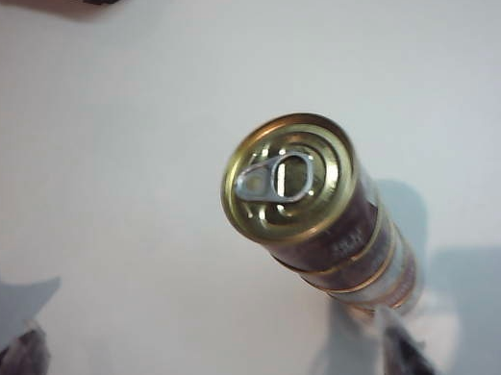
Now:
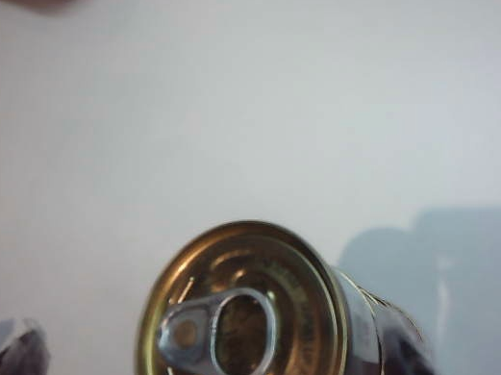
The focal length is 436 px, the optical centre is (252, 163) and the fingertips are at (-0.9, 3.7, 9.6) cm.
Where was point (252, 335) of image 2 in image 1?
[297, 176]
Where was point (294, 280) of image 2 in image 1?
[324, 145]
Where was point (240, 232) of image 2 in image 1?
[289, 122]
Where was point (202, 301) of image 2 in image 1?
[263, 163]
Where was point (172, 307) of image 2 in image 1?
[243, 170]
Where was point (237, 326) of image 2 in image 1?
[287, 173]
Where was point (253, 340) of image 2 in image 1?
[298, 179]
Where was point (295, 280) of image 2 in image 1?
[325, 145]
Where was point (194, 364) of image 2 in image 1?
[261, 196]
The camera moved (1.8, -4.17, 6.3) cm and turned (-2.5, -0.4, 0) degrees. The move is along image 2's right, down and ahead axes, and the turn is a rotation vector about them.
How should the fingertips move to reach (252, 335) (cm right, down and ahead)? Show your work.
Match in image 1: (297, 176)
Lens distortion: small
Corrected for the turn = (297, 176) rotated by (2.5, 0.4, 0) degrees = (300, 157)
Shift in y = 157 - 335 = -178 px
Pixels from centre = 157 - 163 = -6 px
Depth = (focal length * move down - pixels from centre * move ahead) / shift = (436 * (-4.17) - (-6) * 6.3) / (-178) = (-1818.12 - (-37.8)) / (-178) = -1780.32 / (-178) = 10.0 cm
Right of the camera = (x - centre x) * depth / focal length = (252 - 252) * 10.0 / 436 = 0.0 cm
Down from the camera = (y - centre y) * depth / focal length = (335 - 163) * 10.0 / 436 = 3.9 cm
Offset = (right, down, depth) - fingertips = (0.0, 3.9, 10.0) - (-0.9, 3.7, 9.6) = (0.9, 0.2, 0.4) cm
Between the fingers? yes
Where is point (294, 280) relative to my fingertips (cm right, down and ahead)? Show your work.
Match in image 1: (324, 145)
Lens distortion: small
Corrected for the turn = (324, 145) rotated by (2.5, 0.4, 0) degrees = (327, 126)
Shift in y = 126 - 280 = -154 px
Pixels from centre = 126 - 163 = -37 px
Depth = (focal length * move down - pixels from centre * move ahead) / shift = (436 * (-4.17) - (-37) * 6.3) / (-154) = (-1818.12 - (-233.1)) / (-154) = -1585.02 / (-154) = 10.3 cm
Right of the camera = (x - centre x) * depth / focal length = (294 - 252) * 10.3 / 436 = 1.0 cm
Down from the camera = (y - centre y) * depth / focal length = (280 - 163) * 10.3 / 436 = 2.8 cm
Offset = (right, down, depth) - fingertips = (1.0, 2.8, 10.3) - (-0.9, 3.7, 9.6) = (1.9, -0.9, 0.7) cm
Between the fingers? maybe
